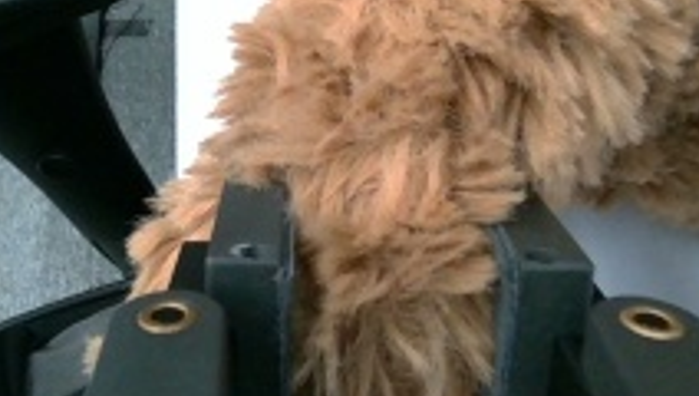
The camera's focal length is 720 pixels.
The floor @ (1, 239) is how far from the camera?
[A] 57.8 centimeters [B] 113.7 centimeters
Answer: B
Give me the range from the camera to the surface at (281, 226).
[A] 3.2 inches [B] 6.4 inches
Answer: A
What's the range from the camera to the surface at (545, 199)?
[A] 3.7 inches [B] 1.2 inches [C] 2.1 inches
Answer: A
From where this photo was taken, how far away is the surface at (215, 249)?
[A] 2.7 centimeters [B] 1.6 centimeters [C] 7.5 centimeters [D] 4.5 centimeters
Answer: C
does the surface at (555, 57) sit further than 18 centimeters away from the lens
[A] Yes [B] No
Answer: B
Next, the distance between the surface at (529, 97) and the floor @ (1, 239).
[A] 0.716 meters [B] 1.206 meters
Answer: B
